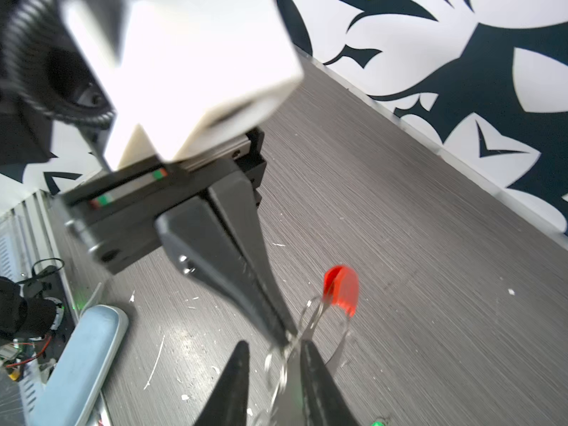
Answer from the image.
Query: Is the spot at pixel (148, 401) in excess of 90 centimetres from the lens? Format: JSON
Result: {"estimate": false}
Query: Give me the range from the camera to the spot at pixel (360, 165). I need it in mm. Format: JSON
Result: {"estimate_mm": 476}
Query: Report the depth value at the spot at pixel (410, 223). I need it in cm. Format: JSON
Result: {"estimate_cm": 42.2}
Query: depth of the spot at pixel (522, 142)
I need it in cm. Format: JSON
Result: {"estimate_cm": 37.8}
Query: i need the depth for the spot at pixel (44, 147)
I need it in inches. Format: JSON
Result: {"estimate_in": 5.3}
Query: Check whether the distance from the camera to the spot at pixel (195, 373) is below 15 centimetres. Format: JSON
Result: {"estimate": false}
